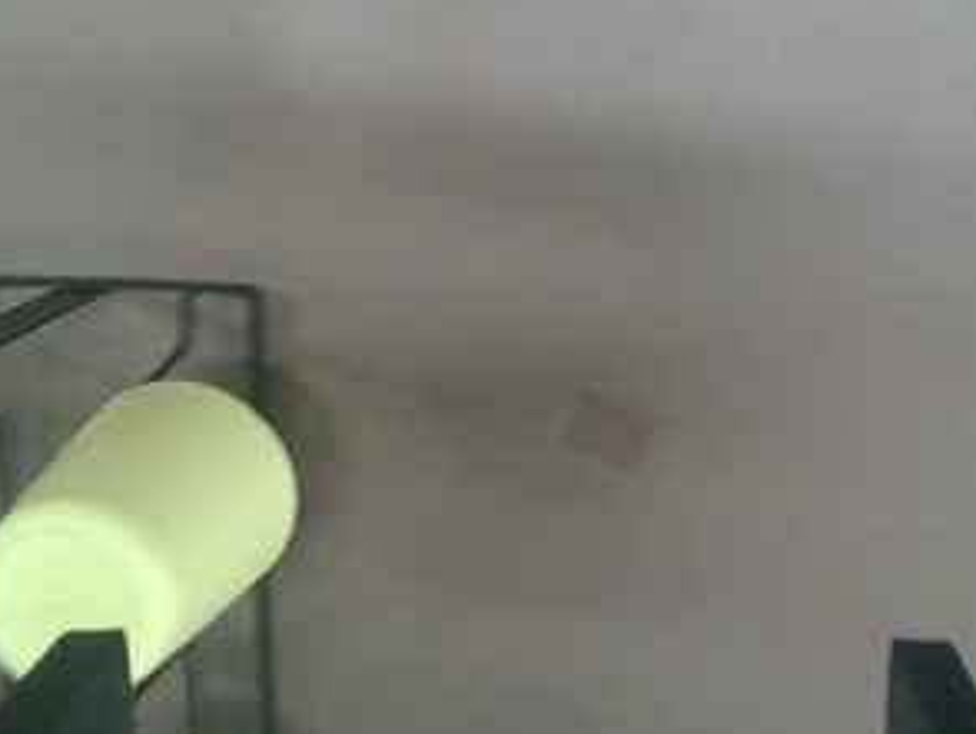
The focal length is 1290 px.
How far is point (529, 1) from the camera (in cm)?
46.0
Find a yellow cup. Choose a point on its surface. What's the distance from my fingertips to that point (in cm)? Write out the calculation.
Where the fingertips would meet: at (524, 669), depth ≈ 16.4 cm
Yellow cup: at (161, 513), depth ≈ 36.3 cm
Ahead = object depth - fingertip depth = 36.3 - 16.4 = 19.9 cm
Right of the fingertips ≈ -11.6 cm
Down from the fingertips ≈ 2.9 cm
Distance = sqrt(ahead^2 + right^2 + down^2) = sqrt(19.9^2 + (-11.6)^2 + 2.9^2) = 23.2 cm
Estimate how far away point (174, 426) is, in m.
0.40
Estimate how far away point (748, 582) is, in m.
0.49
